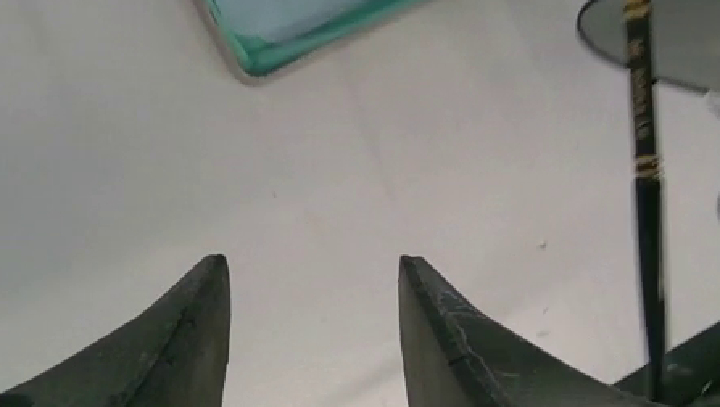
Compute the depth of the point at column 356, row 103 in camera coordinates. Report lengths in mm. 283 millimeters
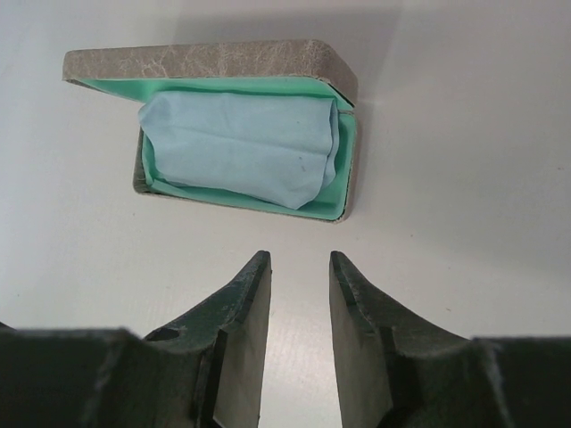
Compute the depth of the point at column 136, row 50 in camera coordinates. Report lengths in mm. 198 millimeters
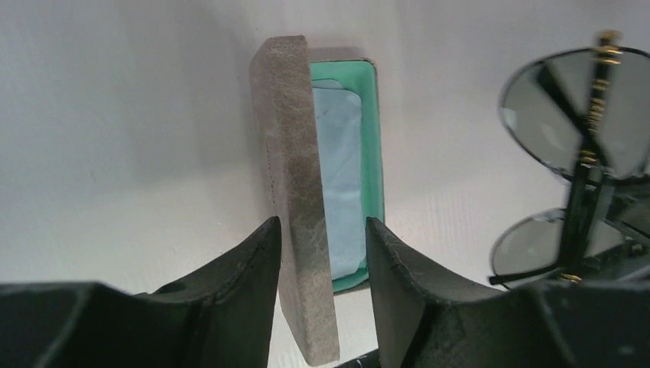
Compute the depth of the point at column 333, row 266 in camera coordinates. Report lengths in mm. 249 millimeters
